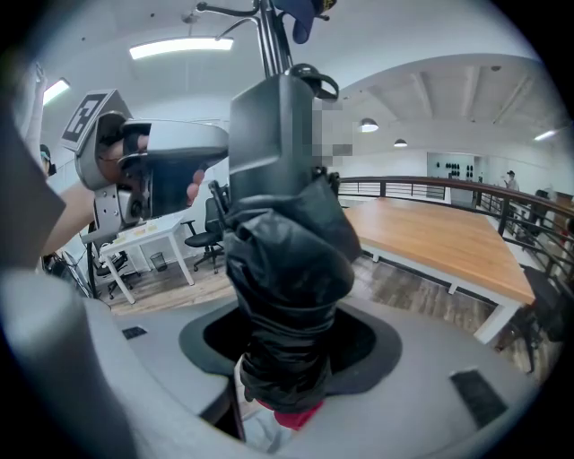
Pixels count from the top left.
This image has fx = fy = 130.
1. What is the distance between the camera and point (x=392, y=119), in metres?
Point (x=392, y=119) sits 2.78 m from the camera.
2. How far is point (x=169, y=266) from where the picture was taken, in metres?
Point (x=169, y=266) has a depth from the camera of 2.01 m.
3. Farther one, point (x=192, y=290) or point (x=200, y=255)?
Comparing point (x=192, y=290) with point (x=200, y=255), the object at greater depth is point (x=200, y=255).
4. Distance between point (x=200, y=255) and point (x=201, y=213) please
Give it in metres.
Point (x=200, y=255) and point (x=201, y=213) are 0.81 m apart.
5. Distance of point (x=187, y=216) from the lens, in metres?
Point (x=187, y=216) lies at roughly 2.18 m from the camera.
